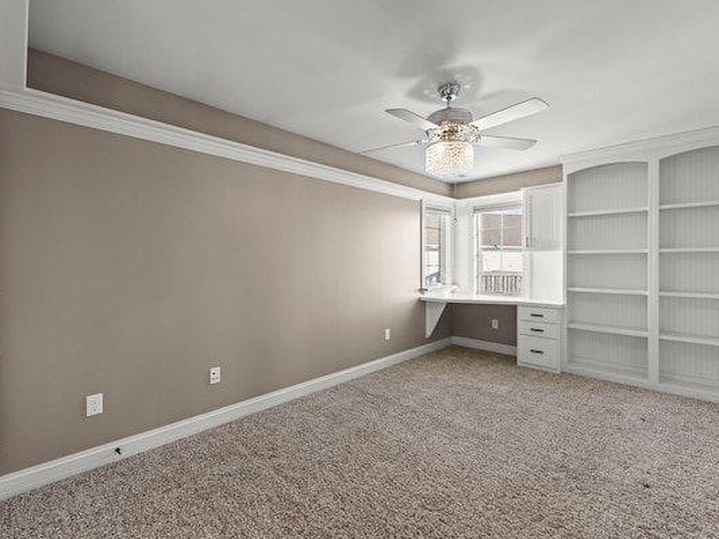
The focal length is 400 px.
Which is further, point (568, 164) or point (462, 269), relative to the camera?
point (462, 269)

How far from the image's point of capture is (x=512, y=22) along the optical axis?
1.98m

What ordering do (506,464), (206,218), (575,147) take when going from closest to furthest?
(506,464) < (206,218) < (575,147)

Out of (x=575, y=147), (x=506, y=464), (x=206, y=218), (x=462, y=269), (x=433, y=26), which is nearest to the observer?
(x=433, y=26)

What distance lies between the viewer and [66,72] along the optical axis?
2.34 m

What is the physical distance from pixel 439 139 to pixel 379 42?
811 millimetres

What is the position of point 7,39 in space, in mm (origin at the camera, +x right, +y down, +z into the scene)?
(-1498, -978, 1684)

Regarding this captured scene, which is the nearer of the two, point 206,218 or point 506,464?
point 506,464

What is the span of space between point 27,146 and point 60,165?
16cm

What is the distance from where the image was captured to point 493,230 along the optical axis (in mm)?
5585

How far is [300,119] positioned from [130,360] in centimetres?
222

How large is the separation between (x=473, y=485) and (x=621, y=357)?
3.02 metres

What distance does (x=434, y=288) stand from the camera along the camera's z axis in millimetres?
5352

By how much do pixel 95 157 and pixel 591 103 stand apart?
3428mm

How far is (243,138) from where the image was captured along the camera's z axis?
324 cm

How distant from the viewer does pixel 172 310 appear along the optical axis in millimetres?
2800

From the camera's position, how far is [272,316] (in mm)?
3431

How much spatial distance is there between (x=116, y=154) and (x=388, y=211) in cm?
285

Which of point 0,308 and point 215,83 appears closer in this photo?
point 0,308

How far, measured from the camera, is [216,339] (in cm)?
305

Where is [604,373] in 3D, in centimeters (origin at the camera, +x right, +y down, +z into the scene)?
(258, 109, 419)

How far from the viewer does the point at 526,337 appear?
466 cm

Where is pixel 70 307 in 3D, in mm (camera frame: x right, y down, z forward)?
(-1714, 224, 2353)
